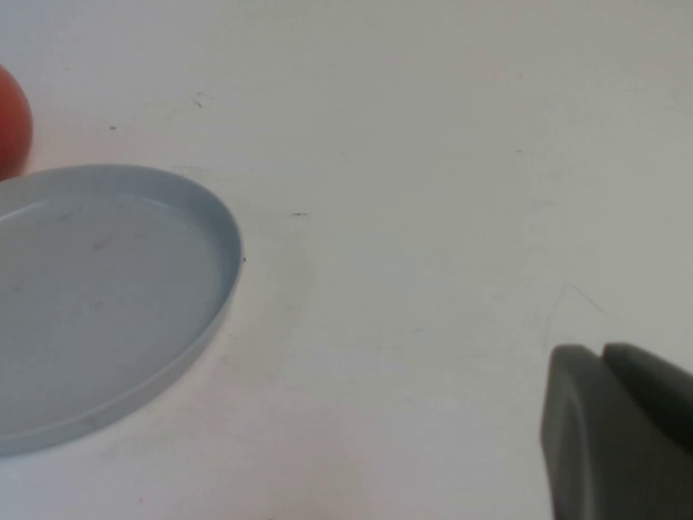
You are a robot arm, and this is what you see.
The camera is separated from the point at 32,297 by 12.4 inches.
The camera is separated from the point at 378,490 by 9.6 inches.
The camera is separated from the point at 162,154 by 16.1 inches.
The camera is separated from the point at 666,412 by 3.6 inches.
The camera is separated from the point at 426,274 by 12.9 inches.
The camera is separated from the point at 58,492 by 9.5 inches.
